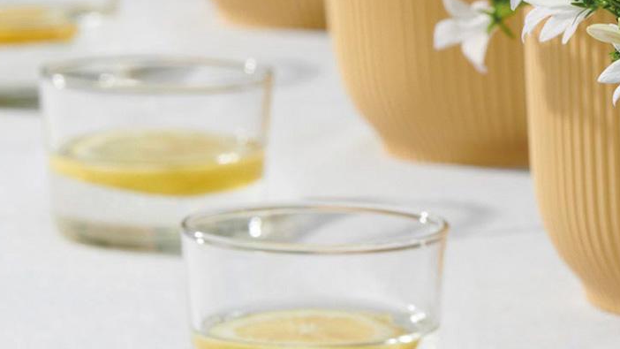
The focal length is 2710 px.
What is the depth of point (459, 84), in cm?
113.5
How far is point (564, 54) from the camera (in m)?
0.974
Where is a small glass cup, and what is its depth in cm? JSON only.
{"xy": [150, 142], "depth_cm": 107.9}
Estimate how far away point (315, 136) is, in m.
1.236
